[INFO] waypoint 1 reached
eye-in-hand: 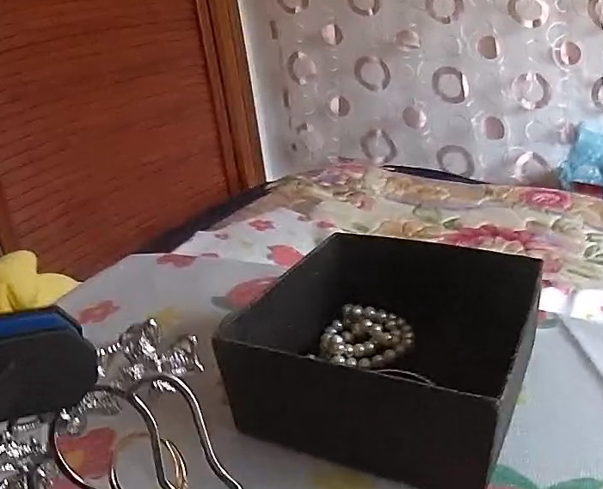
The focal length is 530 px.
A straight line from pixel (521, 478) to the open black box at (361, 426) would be 3.1 in long.
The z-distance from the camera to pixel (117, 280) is 18.0 in.
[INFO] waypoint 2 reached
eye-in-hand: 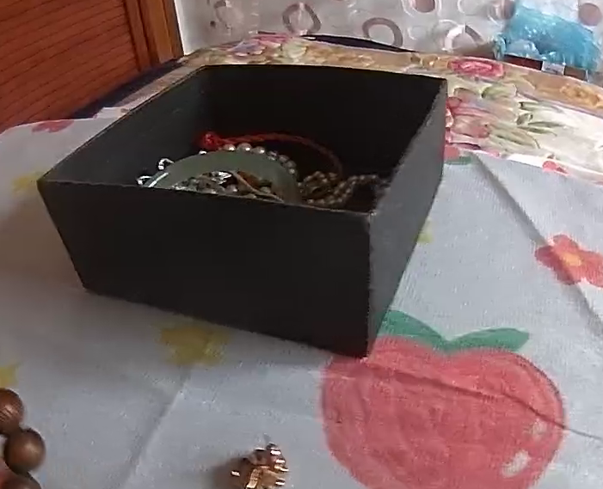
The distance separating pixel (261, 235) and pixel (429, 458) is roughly 3.2 in.
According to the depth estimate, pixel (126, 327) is 7.7 in from the camera.
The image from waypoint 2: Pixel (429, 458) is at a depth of 5.6 in.
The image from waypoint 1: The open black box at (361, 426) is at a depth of 8.1 in.
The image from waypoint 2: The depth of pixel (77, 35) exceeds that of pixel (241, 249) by 36.2 in.
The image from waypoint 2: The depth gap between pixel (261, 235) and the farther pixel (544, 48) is 60.4 in.
